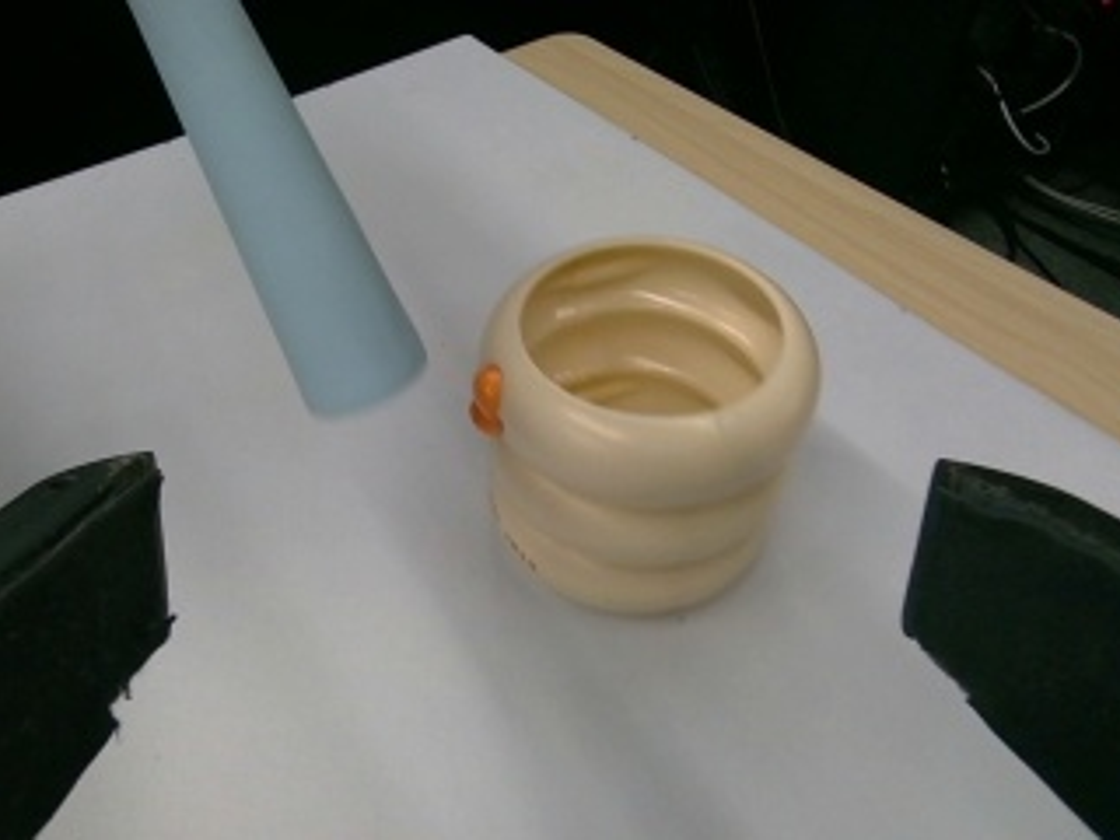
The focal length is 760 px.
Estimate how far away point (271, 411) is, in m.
0.354
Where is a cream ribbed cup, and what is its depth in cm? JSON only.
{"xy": [645, 383], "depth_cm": 27.9}
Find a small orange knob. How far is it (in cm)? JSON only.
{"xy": [488, 379], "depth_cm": 22.5}
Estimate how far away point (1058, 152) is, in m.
1.342
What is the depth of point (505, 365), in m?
0.224
